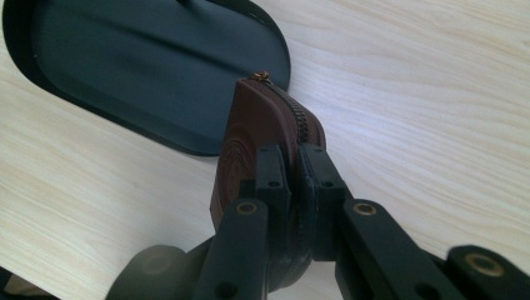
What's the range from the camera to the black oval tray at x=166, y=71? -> 279 mm.
